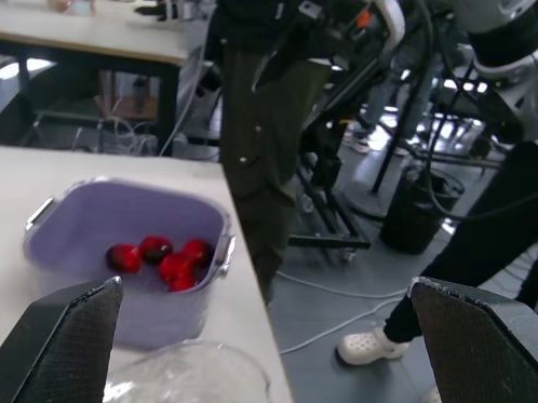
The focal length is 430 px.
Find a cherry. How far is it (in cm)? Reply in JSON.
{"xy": [124, 259], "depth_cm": 38.9}
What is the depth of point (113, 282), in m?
0.096
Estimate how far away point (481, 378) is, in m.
0.075
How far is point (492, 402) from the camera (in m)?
0.072
